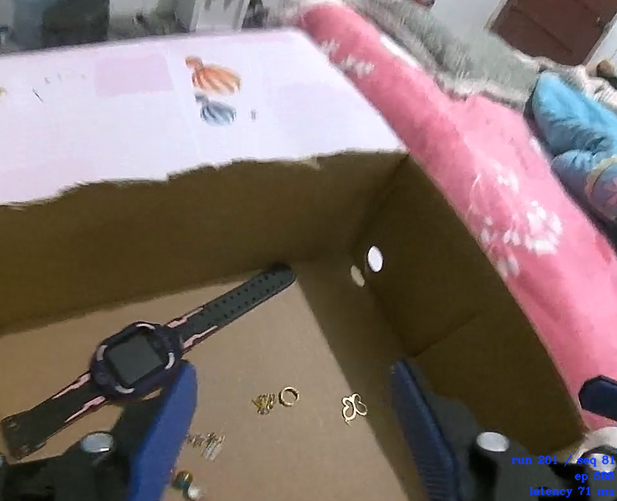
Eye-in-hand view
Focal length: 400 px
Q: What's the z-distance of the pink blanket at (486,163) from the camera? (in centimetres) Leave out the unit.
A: 45.8
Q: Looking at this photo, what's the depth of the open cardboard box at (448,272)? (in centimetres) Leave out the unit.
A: 24.6
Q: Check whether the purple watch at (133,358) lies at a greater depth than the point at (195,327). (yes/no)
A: no
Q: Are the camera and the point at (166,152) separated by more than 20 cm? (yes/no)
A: yes
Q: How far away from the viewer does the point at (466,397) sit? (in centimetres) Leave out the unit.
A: 24.2
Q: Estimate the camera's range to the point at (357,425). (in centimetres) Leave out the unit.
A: 24.7
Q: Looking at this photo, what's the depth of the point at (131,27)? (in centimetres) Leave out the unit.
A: 142.1
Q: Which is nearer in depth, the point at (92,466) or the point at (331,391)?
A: point at (92,466)
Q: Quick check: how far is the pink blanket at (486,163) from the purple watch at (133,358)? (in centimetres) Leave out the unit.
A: 44.8
